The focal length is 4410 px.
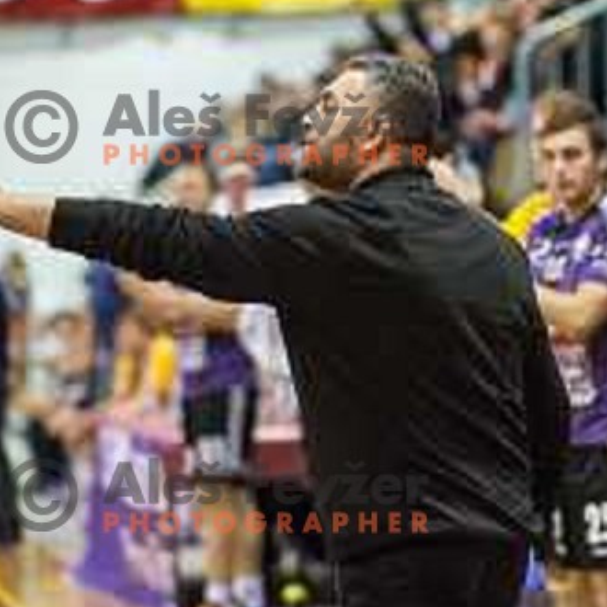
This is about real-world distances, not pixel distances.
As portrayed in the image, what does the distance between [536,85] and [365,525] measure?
7.60 m

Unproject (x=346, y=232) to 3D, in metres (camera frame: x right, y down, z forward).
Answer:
(0.08, -0.13, 8.34)

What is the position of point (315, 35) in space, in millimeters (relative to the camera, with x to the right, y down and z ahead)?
(54, -1214, 19992)

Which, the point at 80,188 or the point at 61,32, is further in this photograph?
the point at 61,32

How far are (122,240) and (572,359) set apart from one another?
12.3ft

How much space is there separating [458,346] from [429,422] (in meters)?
0.16

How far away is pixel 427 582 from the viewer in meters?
8.38

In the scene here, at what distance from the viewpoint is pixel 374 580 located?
8387 mm

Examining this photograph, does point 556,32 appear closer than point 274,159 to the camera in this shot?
No

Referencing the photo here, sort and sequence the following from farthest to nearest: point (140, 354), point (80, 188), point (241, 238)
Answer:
point (140, 354), point (80, 188), point (241, 238)

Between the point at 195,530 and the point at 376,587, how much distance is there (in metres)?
7.08

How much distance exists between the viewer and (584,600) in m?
12.3

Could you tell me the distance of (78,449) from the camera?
19.0 metres

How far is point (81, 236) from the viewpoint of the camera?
8.09 meters

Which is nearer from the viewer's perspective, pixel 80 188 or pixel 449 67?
pixel 80 188

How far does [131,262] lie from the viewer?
814 centimetres

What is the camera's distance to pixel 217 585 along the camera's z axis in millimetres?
14875

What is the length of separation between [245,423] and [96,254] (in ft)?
22.0

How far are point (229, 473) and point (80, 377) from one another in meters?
4.25

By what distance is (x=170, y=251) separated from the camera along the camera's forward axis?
26.7ft

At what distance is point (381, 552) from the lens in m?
8.40

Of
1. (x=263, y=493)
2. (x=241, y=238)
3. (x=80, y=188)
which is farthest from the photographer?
(x=263, y=493)

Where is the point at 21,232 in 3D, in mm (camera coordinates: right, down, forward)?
(-522, -131, 8162)
